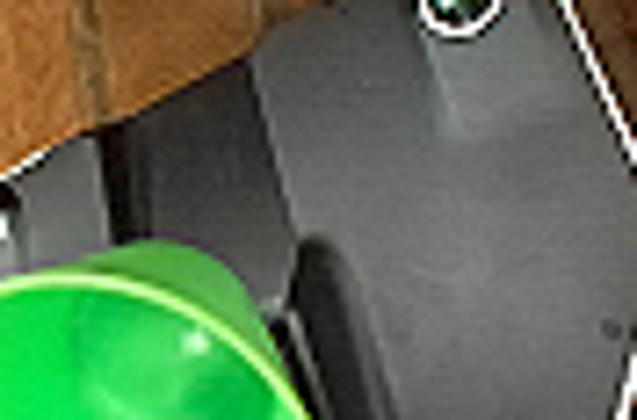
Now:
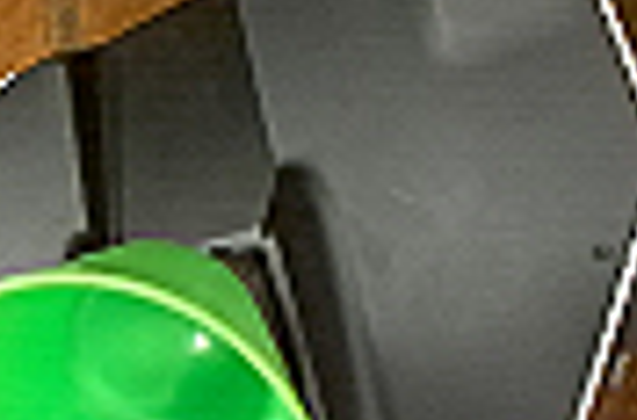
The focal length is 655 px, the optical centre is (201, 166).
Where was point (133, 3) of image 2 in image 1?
[160, 68]
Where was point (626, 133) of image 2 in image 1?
[629, 213]
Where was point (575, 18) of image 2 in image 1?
[576, 102]
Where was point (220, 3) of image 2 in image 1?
[241, 79]
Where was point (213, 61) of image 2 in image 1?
[235, 135]
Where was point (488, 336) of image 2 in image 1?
[508, 409]
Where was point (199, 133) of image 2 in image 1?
[224, 205]
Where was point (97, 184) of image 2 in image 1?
hidden
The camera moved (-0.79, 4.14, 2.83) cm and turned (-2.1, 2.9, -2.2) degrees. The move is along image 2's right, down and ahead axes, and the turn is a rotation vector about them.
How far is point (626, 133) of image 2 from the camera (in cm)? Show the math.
Match in image 1: (629, 213)
Lens distortion: small
Corrected for the turn = (629, 213) rotated by (2.1, -2.9, 2.2) degrees = (581, 203)
Parallax in y = 203 - 133 = 70 px
Pixels from centre = 203 - 166 = 37 px
Depth = (focal length * move down - pixels from centre * move ahead) / parallax = (655 * 4.14 - 37 * 2.83) / 70 = (2711.7 - 104.71) / 70 = 2606.99 / 70 = 37.2 cm
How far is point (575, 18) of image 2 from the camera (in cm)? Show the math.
Match in image 1: (576, 102)
Lens distortion: small
Corrected for the turn = (576, 102) rotated by (2.1, -2.9, 2.2) degrees = (537, 93)
Parallax in y = 93 - 18 = 75 px
Pixels from centre = 93 - 166 = -73 px
Depth = (focal length * move down - pixels from centre * move ahead) / parallax = (655 * 4.14 - (-73) * 2.83) / 75 = (2711.7 - (-206.59)) / 75 = 2918.29 / 75 = 38.9 cm
